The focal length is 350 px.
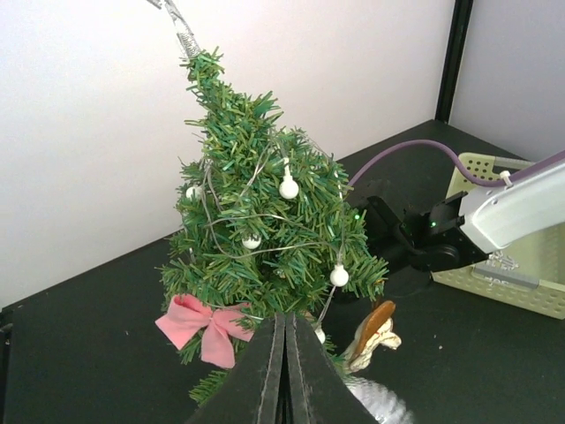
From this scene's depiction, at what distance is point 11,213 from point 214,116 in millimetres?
543

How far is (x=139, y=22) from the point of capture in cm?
53.2

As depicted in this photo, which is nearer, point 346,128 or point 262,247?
point 262,247

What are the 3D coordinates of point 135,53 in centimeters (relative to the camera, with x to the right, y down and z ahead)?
(-23.8, -25.9, 55.2)

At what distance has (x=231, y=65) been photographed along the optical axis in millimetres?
638

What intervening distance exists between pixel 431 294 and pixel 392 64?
1.817 feet

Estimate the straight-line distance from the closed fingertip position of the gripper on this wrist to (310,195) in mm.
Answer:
193

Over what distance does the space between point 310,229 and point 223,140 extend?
96 millimetres

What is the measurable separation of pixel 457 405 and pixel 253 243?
1.224 feet

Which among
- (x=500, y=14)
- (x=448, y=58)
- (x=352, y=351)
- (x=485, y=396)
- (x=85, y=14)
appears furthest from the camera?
(x=448, y=58)

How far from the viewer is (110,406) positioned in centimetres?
49.9

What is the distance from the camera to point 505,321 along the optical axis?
51.7 cm

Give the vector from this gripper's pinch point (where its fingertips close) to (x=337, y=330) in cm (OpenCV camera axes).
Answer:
(8.4, 14.9, 44.6)

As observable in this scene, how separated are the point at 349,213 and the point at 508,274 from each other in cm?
32.8

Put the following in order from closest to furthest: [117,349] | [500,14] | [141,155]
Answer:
[117,349] < [141,155] < [500,14]

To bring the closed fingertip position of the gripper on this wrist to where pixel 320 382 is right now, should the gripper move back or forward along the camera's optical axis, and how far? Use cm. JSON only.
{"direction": "back", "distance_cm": 3.7}

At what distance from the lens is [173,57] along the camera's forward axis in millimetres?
584

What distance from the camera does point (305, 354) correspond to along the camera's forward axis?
0.223 ft

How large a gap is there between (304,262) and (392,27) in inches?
27.59

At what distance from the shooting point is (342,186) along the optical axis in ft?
0.916

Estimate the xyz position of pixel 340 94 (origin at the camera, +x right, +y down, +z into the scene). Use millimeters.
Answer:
(131, -276, 799)

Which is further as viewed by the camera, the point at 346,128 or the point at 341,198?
the point at 346,128

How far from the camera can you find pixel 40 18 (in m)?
0.474

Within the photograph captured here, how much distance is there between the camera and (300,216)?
28.0 cm

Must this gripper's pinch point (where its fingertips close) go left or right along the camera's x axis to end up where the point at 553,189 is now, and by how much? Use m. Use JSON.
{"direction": "right", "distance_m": 0.244}

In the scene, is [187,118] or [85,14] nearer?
[85,14]

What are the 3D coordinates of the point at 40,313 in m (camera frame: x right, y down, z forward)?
(-0.458, 0.185, 0.644)
